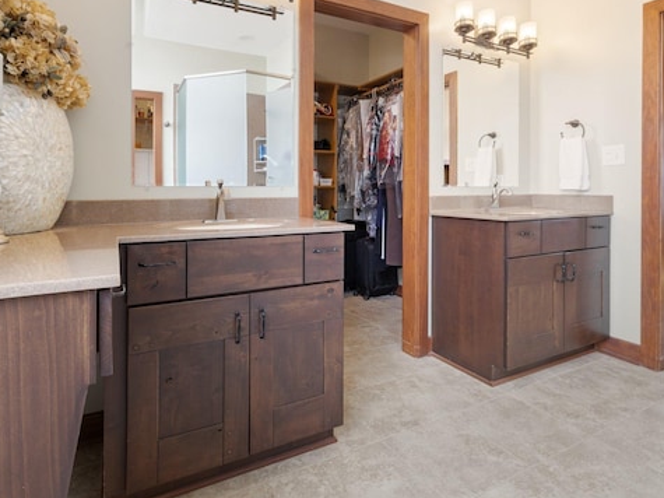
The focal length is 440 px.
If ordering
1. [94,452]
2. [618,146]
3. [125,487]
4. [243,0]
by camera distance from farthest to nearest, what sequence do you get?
[618,146] > [243,0] > [94,452] > [125,487]

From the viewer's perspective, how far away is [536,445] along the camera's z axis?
178cm

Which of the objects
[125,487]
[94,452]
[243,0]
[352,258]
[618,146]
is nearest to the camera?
[125,487]

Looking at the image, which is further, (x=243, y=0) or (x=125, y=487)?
(x=243, y=0)

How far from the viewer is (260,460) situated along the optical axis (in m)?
1.66

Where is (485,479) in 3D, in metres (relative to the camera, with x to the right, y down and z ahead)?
(0.55, 0.83, 1.57)

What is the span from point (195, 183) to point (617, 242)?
2512 mm

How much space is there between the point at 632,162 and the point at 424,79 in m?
1.34

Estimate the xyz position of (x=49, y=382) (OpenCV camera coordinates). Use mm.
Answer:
(-457, 216, 714)

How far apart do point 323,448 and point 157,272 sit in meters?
0.98

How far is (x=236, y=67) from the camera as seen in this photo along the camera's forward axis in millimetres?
2130

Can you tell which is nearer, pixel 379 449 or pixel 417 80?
pixel 379 449

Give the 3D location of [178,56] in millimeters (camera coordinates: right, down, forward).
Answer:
(-690, -863, 1977)

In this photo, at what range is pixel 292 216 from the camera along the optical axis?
2.21 metres

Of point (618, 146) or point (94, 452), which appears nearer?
point (94, 452)

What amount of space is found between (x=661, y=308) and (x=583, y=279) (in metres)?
0.45

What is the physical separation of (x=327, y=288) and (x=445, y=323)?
1.25 metres

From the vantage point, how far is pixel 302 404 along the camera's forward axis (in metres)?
1.67

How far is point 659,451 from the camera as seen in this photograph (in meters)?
1.72

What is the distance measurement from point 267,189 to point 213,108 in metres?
0.46

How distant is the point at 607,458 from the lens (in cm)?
168

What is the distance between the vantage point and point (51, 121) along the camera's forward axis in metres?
1.47

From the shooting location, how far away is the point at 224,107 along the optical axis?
2.12 m
